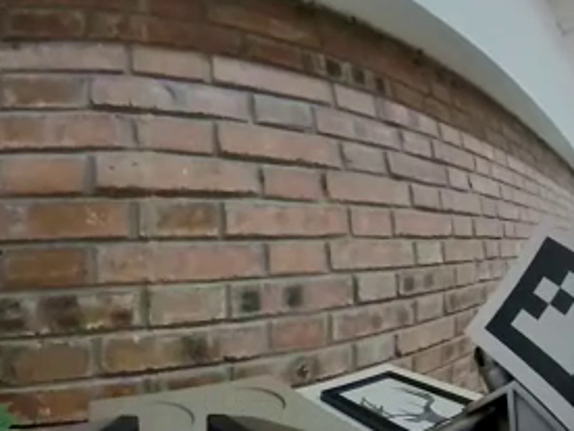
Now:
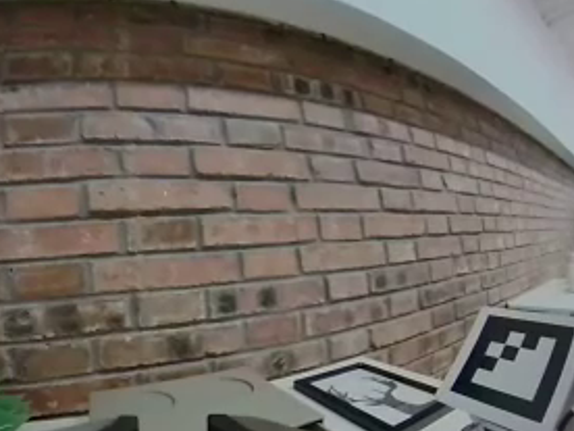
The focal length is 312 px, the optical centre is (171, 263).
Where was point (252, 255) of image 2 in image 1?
[279, 247]
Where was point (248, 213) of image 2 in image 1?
[276, 200]
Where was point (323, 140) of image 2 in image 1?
[355, 127]
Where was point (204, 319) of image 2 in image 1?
[224, 319]
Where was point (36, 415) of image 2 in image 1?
[26, 424]
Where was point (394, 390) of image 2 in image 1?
[432, 403]
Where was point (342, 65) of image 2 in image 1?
[373, 51]
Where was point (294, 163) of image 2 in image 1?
[325, 149]
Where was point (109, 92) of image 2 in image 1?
[124, 55]
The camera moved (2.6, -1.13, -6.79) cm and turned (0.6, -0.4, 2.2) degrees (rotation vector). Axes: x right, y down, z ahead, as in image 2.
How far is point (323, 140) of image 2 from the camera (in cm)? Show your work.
In image 1: (355, 127)
Lens distortion: too large to triangulate
Depth ~ 57.5 cm
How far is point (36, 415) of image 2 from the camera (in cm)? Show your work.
In image 1: (26, 424)
Lens distortion: too large to triangulate
Depth ~ 42.3 cm
